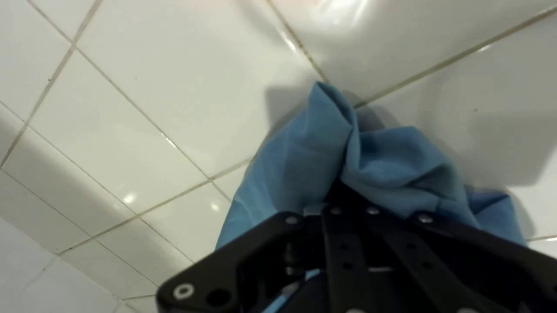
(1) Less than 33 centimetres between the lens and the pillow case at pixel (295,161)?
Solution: Yes
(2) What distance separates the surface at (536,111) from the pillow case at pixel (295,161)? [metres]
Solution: Approx. 0.097 metres
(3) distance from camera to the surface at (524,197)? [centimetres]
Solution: Approx. 15.0 centimetres
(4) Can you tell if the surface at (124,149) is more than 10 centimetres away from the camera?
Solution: Yes
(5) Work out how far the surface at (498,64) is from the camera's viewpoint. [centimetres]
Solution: Approx. 11.9 centimetres
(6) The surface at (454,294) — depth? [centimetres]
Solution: Approx. 7.5 centimetres
